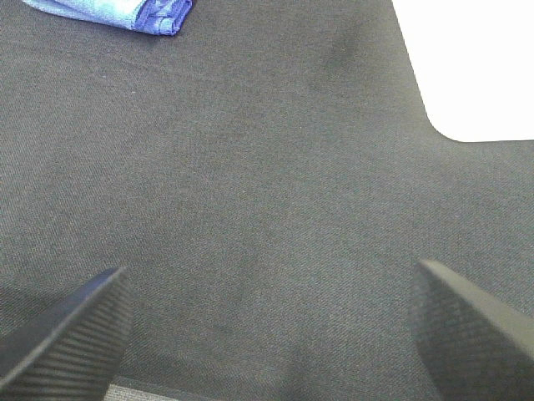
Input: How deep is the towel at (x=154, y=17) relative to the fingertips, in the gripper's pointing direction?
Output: Approx. 36.9 cm.
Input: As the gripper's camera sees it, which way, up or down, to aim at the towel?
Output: Up.
